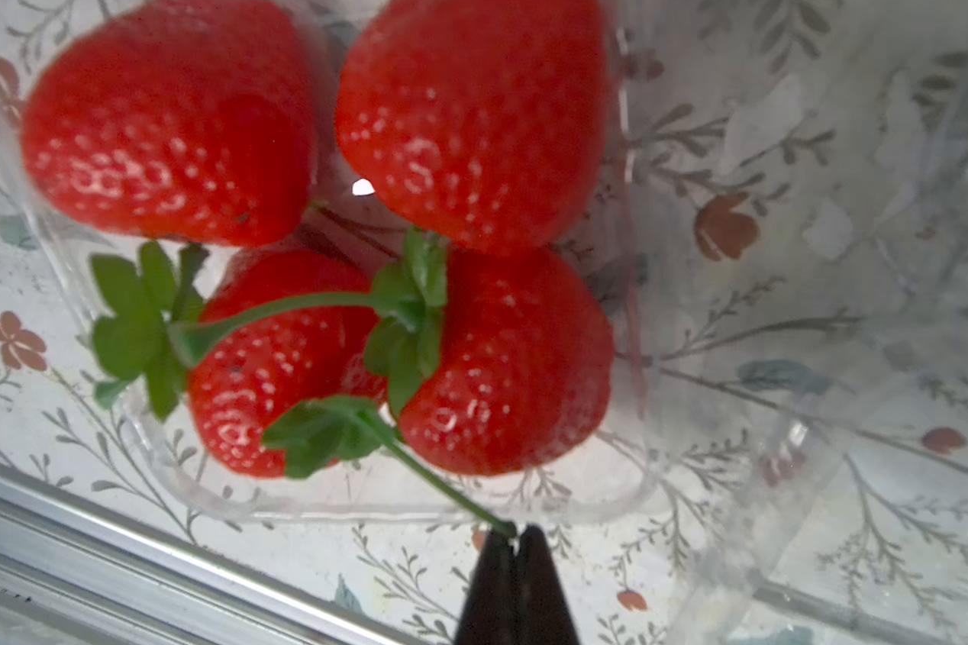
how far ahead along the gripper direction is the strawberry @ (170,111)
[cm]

about 1.2 centimetres

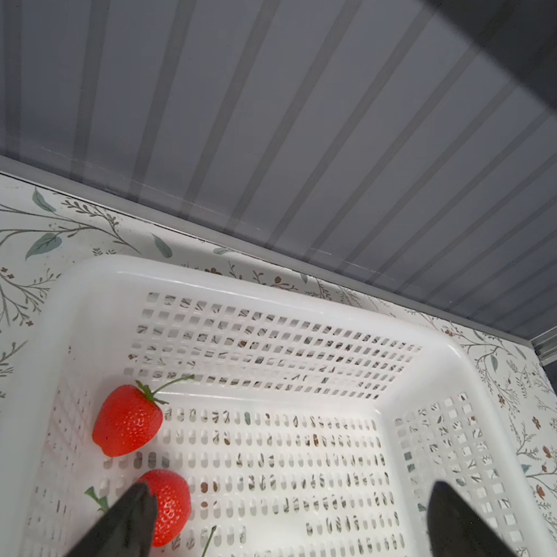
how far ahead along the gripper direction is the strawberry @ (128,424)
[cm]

about 11.7 centimetres

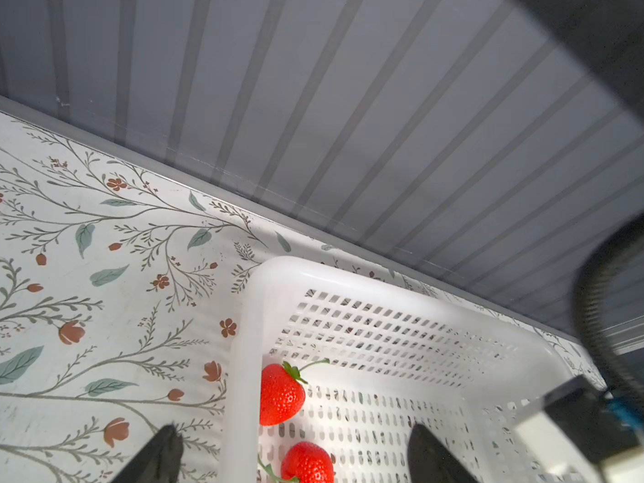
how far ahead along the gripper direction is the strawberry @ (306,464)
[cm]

about 6.9 centimetres

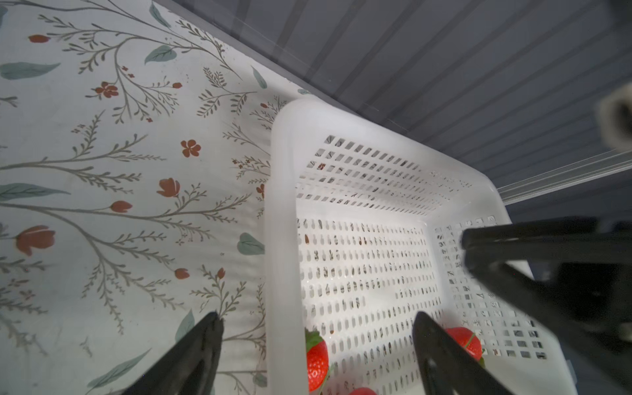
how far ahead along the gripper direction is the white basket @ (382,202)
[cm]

about 18.5 centimetres

